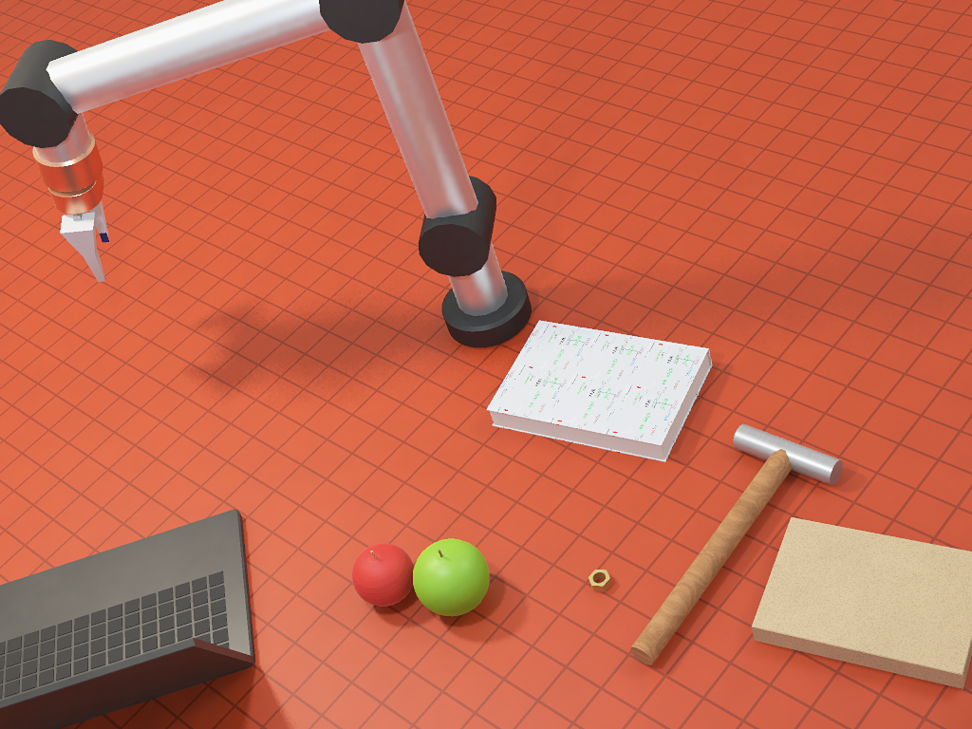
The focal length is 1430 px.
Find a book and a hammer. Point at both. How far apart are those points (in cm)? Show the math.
Book: pixel (601, 389), depth ≈ 155.5 cm
Hammer: pixel (733, 529), depth ≈ 138.9 cm
Offset across the image ≈ 17.5 cm
Depth offset = 155.5 − 138.9 = 16.6 cm
Straight-line distance = √(offset across the image² + depth offset²) = √(17.5² + 16.6²) = 24.1 cm
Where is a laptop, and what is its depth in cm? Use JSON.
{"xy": [124, 624], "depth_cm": 151.2}
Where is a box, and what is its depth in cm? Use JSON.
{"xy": [870, 602], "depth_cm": 129.5}
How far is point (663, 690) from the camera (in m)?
1.313
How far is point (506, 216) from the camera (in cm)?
184.6
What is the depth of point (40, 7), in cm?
259.4
